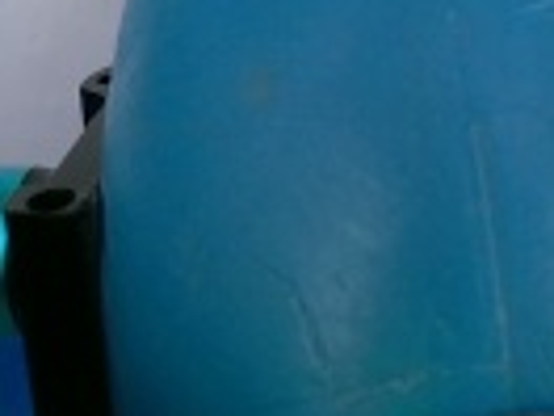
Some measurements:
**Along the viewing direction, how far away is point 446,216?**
Roughly 2.6in from the viewpoint.

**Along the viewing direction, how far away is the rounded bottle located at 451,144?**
Roughly 2.6in from the viewpoint.

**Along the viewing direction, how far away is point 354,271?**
Roughly 2.6in from the viewpoint.

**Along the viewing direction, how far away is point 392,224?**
Roughly 2.6in from the viewpoint.

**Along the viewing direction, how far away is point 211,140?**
Roughly 2.8in from the viewpoint.

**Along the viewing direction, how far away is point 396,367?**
Roughly 2.5in from the viewpoint.

